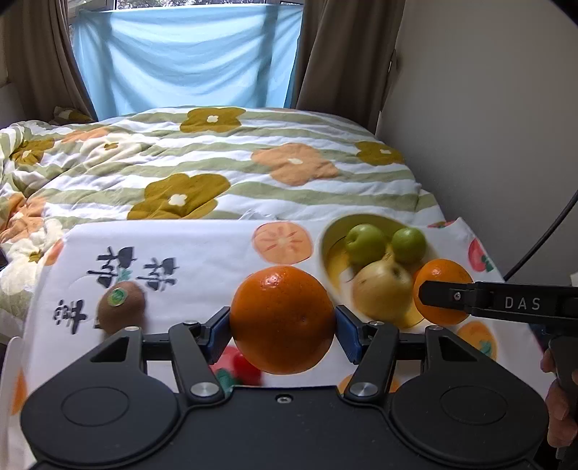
<question>What distance is the bed at (216,162) from the camera at?</question>
<answer>~80.9 cm.</answer>
<question>Guess how far the surface at (403,99) is from the lens.</question>
<answer>~112.7 cm.</answer>
<question>Quick check: how far is the surface at (403,99) from the bed at (216,162)?</question>
<answer>~101.9 cm.</answer>
<question>Work out how far the surface at (150,221) is from the camera's viewpoint.</question>
<answer>~37.2 cm.</answer>
<question>Could you estimate how far the surface at (100,196) is from the camera?</question>
<answer>~68.3 cm.</answer>
